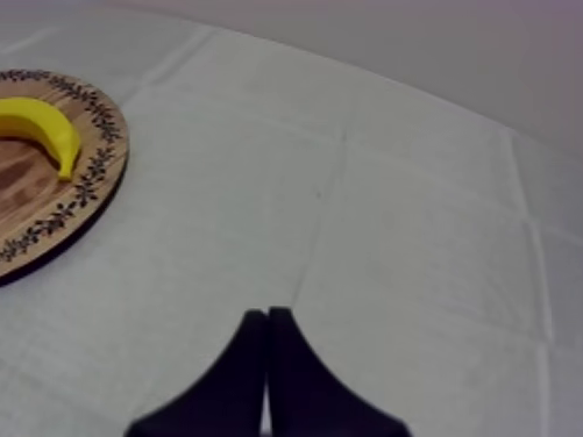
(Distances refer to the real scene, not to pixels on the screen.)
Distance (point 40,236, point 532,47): 24.9 inches
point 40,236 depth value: 11.4 inches
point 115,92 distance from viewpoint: 17.4 inches
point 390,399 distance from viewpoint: 11.0 inches
